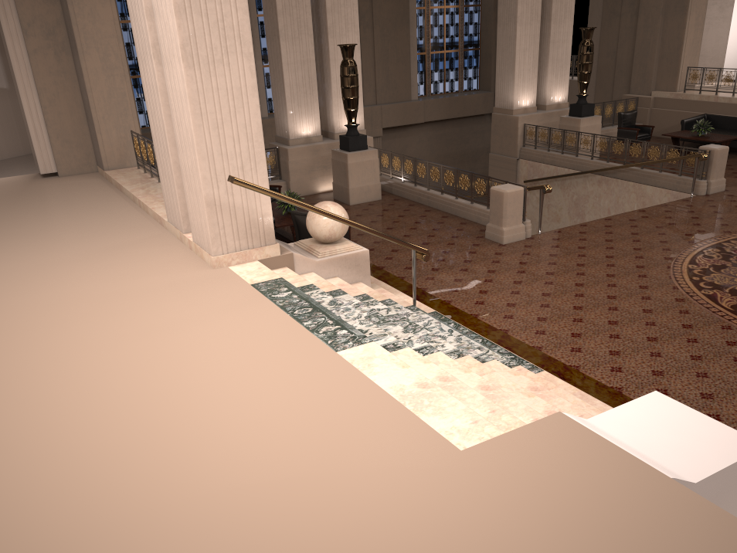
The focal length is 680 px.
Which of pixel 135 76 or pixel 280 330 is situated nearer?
pixel 280 330

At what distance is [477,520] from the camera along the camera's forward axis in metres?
3.24

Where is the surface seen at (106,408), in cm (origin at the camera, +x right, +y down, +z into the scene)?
(-174, 88, 449)

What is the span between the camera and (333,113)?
1441cm

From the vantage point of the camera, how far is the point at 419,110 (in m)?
22.8

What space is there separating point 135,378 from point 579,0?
25.6 metres

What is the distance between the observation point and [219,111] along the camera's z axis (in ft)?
22.0

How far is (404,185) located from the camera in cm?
1358

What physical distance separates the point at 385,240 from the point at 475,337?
420 centimetres

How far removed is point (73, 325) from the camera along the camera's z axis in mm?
5861

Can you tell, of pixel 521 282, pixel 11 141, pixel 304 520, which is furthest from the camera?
pixel 11 141

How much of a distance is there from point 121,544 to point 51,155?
10.3m

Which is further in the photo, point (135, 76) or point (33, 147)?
point (135, 76)

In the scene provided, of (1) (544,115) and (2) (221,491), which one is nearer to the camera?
(2) (221,491)

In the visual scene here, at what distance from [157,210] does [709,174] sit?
9.76 m

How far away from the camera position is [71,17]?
11.0 meters

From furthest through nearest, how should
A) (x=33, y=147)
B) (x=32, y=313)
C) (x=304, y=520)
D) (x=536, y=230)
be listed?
(x=536, y=230)
(x=33, y=147)
(x=32, y=313)
(x=304, y=520)

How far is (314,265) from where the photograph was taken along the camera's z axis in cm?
766

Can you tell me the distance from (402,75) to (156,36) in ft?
53.0

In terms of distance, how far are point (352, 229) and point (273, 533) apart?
343 inches

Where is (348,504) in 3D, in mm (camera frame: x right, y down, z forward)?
(-103, 1177, 3414)

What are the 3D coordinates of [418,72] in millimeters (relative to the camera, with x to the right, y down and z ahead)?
(1667, -6743, 23593)

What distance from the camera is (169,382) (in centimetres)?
479
